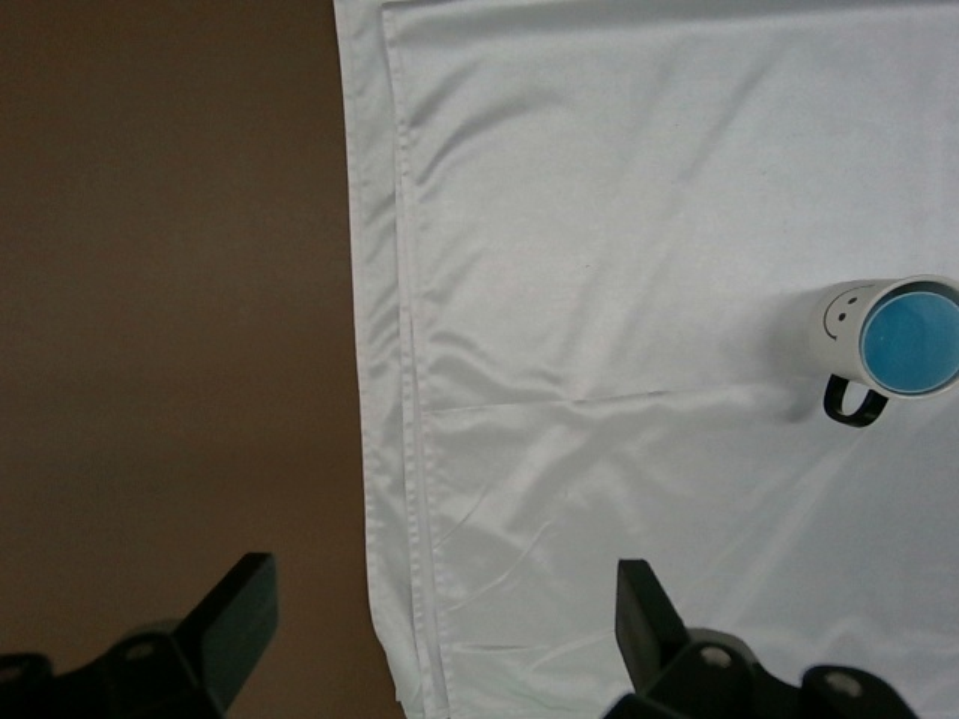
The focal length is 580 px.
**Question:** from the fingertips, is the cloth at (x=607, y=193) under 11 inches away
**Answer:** No

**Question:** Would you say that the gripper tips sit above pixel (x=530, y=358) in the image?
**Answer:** No

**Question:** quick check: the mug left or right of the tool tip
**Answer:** Right

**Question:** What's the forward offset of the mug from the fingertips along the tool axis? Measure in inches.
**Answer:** 10.8 inches

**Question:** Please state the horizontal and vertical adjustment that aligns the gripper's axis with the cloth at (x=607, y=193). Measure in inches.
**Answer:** Right: 4.6 inches; up: 7.2 inches

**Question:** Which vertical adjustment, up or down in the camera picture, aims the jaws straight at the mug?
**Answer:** Up

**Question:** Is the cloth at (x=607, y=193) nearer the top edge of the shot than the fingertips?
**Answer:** Yes

